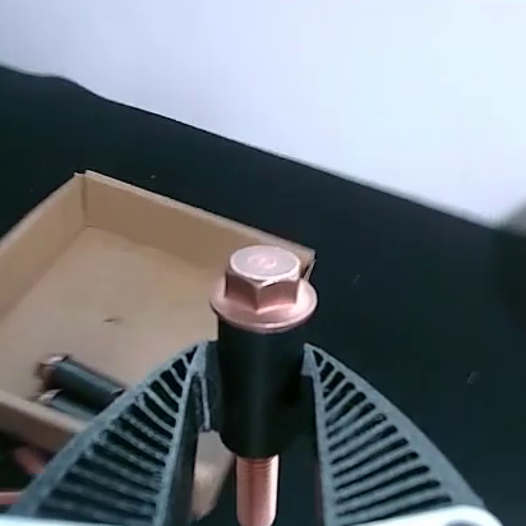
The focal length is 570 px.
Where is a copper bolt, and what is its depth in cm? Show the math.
Position in the image: (257, 474)
Edge pixels: (236, 494), (276, 494)
Apparent size = 276 - 236 = 40 px
Actual size ≈ 1.0 cm
Depth = focal length · actual size / apparent size = 570 · 1.0 / 40 = 14.2 cm
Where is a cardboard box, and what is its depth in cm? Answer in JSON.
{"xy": [101, 278], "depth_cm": 36.2}
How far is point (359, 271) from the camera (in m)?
0.422
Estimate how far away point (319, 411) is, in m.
0.108
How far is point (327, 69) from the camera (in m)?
0.453
